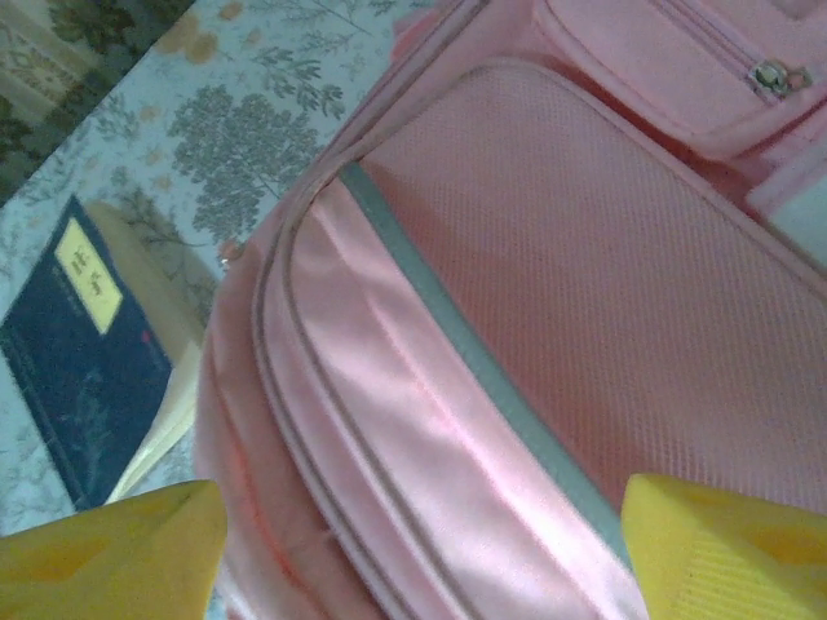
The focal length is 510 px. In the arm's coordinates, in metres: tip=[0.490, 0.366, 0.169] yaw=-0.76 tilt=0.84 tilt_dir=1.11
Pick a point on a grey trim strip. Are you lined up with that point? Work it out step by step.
Grey trim strip: pixel (540, 442)
Where the gripper would land if lowered vertically: (486, 497)
Gap right in the image ≈ 0.017 m
Gap up in the image ≈ 0.014 m
Image right, in the arm's axes = (cos(yaw), sin(yaw)) = (cos(-0.76), sin(-0.76)) = (0.725, -0.689)
Image up, in the arm's axes = (-sin(yaw), cos(yaw)) = (0.689, 0.725)
Move = gap right × image right + gap up × image up = 0.017 × (0.725, -0.689) + 0.014 × (0.689, 0.725) = (0.022, -0.002) m
Goal = tip + move = (0.490, 0.366) + (0.022, -0.002) = (0.512, 0.364) m
Length of the move = √(0.022² + (-0.002)²) = 0.022 m
Lined up (within 0.02 m)? 0.022 ≥ 0.02, so no
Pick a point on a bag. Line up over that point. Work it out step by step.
Bag: pixel (504, 309)
Where the gripper would land if lowered vertically: (486, 497)
Gap right in the image ≈ 0.009 m
Gap up in the image ≈ 0.059 m
Image right, in the arm's axes = (cos(yaw), sin(yaw)) = (cos(-0.76), sin(-0.76)) = (0.725, -0.689)
Image up, in the arm's axes = (-sin(yaw), cos(yaw)) = (0.689, 0.725)
Move = gap right × image right + gap up × image up = 0.009 × (0.725, -0.689) + 0.059 × (0.689, 0.725) = (0.047, 0.037) m
Goal = tip + move = (0.490, 0.366) + (0.047, 0.037) = (0.537, 0.403) m
Length of the move = √(0.047² + 0.037²) = 0.060 m
Lined up before moving (within 0.02 m)? 0.060 ≥ 0.02, so no
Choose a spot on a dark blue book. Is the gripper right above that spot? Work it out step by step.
Dark blue book: pixel (87, 361)
Where the gripper would land if lowered vertically: (486, 497)
Gap right in the image ≈ -0.261 m
Gap up in the image ≈ 0.083 m
Image right, in the arm's axes = (cos(yaw), sin(yaw)) = (cos(-0.76), sin(-0.76)) = (0.725, -0.689)
Image up, in the arm's axes = (-sin(yaw), cos(yaw)) = (0.689, 0.725)
Move = gap right × image right + gap up × image up = -0.261 × (0.725, -0.689) + 0.083 × (0.689, 0.725) = (-0.132, 0.240) m
Goal = tip + move = (0.490, 0.366) + (-0.132, 0.240) = (0.358, 0.606) m
Length of the move = √((-0.132)² + 0.240²) = 0.274 m
Lined up (within 0.02 m)? 0.274 ≥ 0.02, so no
